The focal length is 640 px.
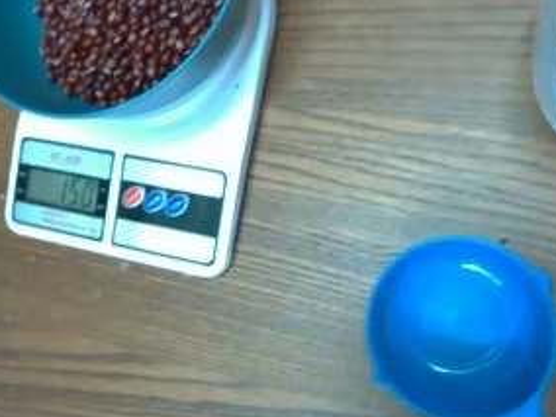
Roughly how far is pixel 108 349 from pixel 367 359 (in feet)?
0.527

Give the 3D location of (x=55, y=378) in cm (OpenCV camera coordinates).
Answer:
(-14.2, 10.8, 40.7)

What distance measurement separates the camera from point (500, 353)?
323 millimetres

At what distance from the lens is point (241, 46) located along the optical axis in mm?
355

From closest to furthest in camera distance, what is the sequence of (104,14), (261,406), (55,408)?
(104,14) → (261,406) → (55,408)

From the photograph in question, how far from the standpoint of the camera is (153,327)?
1.290 ft

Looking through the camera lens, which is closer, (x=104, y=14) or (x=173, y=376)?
(x=104, y=14)

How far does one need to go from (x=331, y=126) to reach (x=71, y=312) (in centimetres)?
20.3

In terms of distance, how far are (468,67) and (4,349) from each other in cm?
34.1

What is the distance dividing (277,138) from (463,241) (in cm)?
13.1

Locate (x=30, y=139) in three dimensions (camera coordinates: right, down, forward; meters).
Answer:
(-0.158, -0.044, 0.400)

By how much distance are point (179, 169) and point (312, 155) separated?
0.079 metres

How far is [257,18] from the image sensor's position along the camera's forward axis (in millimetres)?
360

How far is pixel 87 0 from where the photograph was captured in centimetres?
35.3

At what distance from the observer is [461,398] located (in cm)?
31.3

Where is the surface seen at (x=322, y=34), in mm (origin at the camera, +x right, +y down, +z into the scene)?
(26, -106, 380)

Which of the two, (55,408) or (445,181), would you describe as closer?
(445,181)

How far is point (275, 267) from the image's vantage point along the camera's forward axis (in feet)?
1.237

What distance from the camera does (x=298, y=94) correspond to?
38.1cm

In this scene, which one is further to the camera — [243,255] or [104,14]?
[243,255]

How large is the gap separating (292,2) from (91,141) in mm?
151

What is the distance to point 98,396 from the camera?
0.399 meters

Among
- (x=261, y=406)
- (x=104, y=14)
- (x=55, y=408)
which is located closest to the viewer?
(x=104, y=14)
